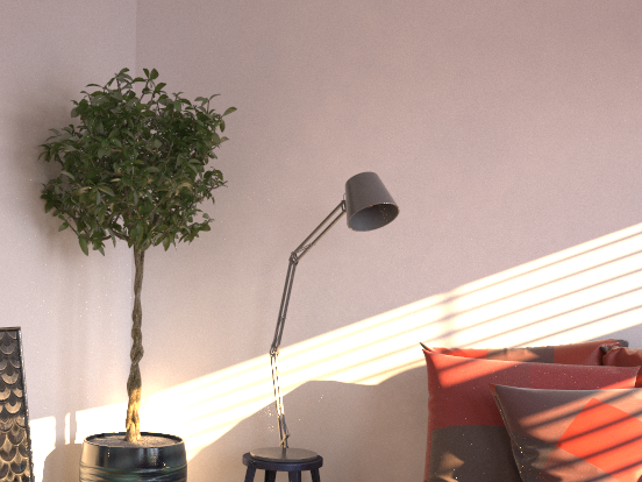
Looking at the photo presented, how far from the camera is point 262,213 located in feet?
15.0

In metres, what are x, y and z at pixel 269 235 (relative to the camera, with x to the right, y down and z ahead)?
(-0.23, -0.02, 4.55)

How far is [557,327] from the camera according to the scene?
410cm

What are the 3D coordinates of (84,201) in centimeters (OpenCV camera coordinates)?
(-93, -15, 404)

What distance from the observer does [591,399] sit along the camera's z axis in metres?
3.41

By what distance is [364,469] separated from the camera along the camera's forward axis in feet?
14.3

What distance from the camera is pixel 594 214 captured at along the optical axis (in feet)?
13.4

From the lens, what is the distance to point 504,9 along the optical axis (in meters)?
4.24

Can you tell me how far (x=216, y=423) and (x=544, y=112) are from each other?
6.33ft

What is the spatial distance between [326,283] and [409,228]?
1.41 feet

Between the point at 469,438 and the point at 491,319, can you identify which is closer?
the point at 469,438

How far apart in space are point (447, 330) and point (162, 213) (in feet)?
4.12

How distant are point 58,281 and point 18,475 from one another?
0.93 m

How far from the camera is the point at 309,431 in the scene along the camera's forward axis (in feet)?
14.6

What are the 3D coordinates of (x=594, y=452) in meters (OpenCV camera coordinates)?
(0.85, 0.66, 3.21)

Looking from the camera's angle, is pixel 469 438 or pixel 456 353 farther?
pixel 456 353

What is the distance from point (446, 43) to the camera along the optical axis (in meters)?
4.31

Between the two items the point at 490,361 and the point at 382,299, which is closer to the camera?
the point at 490,361

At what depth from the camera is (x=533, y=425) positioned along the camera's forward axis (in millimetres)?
3318

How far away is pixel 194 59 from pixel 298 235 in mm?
936

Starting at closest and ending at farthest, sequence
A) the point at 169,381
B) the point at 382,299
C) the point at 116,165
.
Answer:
the point at 116,165 < the point at 382,299 < the point at 169,381

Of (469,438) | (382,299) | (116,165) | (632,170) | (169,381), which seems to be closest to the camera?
(469,438)

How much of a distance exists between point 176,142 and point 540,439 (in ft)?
5.82
